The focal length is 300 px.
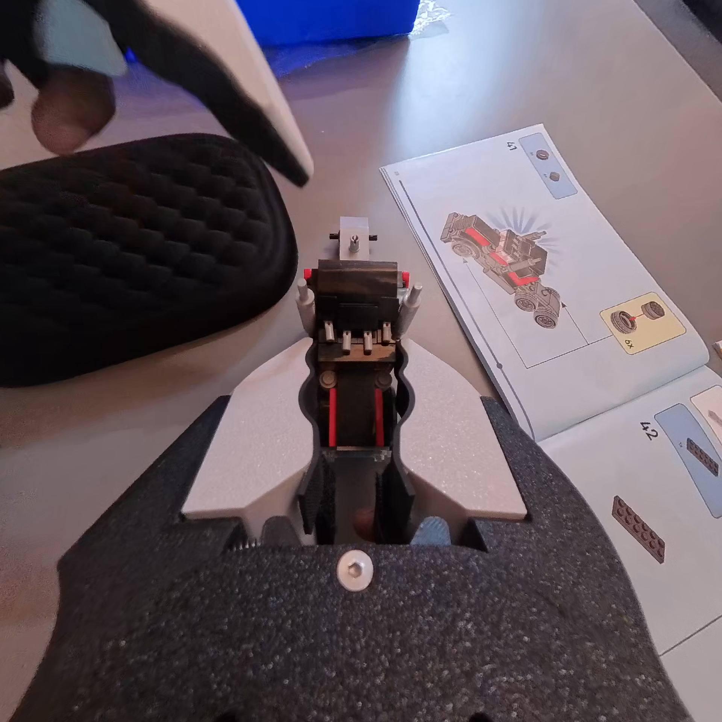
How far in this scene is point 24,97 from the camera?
0.669ft

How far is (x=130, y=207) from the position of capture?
163mm

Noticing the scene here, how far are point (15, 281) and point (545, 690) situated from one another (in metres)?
0.233

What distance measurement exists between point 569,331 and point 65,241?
279mm

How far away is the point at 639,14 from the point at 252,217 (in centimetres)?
40.5

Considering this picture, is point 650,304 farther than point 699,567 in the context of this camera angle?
Yes

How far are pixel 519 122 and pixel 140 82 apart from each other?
27.6cm

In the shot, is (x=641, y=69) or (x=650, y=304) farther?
(x=641, y=69)

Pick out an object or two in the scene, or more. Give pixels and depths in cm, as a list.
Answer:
- open instruction booklet [566, 281]: 19.0 cm
- grey table [508, 97]: 23.3 cm
- black-and-red lego truck [357, 312]: 11.8 cm

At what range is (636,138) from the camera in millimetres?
229

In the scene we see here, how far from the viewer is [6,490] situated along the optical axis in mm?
139

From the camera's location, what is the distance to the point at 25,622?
126 millimetres

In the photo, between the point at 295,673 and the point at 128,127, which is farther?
the point at 128,127

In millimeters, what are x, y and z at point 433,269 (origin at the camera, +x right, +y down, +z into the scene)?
(45, -56, 186)

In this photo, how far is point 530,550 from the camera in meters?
0.057

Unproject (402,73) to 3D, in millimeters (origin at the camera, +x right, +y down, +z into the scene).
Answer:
(32, -221, 233)

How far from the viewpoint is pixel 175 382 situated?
158 mm

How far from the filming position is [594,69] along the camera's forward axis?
0.249m
